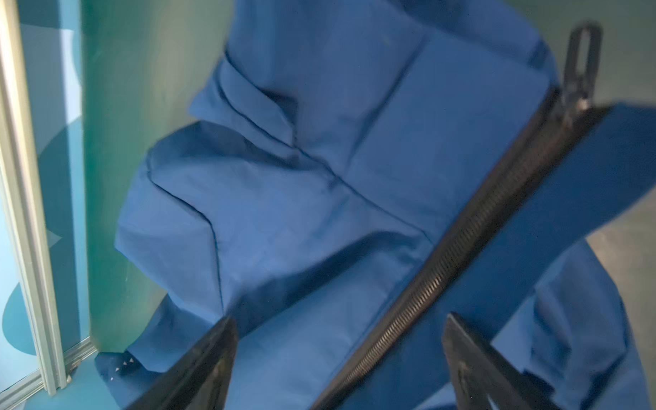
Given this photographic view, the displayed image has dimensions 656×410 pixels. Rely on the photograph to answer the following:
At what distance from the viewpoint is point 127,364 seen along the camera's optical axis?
0.929 ft

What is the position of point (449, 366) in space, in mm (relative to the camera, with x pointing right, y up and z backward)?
(44, -55, -89)

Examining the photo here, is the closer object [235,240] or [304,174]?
[304,174]

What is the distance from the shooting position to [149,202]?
0.182m

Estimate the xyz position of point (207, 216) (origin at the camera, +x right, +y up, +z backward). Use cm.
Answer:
(-8.7, -0.7, -17.5)

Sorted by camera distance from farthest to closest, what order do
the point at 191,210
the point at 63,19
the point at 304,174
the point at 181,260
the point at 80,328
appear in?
the point at 80,328, the point at 63,19, the point at 181,260, the point at 191,210, the point at 304,174

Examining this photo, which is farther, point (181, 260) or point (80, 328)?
point (80, 328)

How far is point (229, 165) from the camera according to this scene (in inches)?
6.07

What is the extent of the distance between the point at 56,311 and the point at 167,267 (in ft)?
2.029

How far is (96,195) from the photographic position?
1.350 feet

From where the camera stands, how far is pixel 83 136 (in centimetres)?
37.5

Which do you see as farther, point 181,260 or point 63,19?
point 63,19

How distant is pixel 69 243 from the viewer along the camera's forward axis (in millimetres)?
487

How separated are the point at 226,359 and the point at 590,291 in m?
0.214

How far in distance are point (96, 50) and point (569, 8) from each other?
46.8cm

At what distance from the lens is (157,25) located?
0.804 feet

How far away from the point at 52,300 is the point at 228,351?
0.670 meters

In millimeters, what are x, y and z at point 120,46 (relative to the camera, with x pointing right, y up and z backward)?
(-245, 175, -279)

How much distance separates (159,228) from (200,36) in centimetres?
17.3

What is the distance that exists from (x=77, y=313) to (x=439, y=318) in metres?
0.865

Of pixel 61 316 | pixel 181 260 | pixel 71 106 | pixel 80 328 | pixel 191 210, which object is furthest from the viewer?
pixel 80 328

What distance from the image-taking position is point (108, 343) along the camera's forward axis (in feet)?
1.967

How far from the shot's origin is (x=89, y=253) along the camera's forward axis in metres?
0.497
